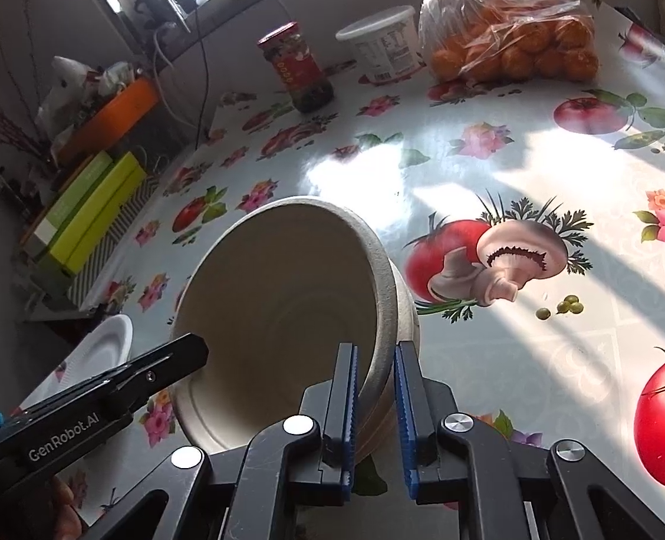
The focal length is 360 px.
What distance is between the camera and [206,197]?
48.7 cm

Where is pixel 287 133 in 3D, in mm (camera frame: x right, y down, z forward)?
(-66, -194, 491)

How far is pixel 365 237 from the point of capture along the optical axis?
14.3 cm

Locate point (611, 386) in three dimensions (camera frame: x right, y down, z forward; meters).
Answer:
(0.126, 0.055, 0.123)

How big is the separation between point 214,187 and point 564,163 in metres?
0.441

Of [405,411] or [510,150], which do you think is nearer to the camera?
[405,411]

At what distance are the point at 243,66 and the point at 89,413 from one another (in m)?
0.728

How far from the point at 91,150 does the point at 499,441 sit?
851 mm

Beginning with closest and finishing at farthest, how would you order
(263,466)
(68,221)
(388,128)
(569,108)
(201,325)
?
(263,466) < (201,325) < (569,108) < (388,128) < (68,221)

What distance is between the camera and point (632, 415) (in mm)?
109

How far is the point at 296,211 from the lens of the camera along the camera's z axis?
17.7 cm

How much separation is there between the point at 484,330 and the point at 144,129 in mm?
821

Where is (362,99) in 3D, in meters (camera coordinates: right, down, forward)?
(0.037, -0.231, 0.454)

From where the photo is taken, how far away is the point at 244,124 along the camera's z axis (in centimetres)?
65.1

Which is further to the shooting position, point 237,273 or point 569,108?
point 569,108

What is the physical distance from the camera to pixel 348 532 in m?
0.144

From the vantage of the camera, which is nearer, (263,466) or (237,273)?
(263,466)

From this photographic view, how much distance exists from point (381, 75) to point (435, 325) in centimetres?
39.5

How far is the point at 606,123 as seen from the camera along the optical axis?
216mm

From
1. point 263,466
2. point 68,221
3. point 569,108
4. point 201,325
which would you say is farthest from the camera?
point 68,221

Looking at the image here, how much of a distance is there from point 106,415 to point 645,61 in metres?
0.496

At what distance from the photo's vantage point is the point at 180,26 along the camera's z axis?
23.72 inches

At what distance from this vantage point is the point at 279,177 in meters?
0.409
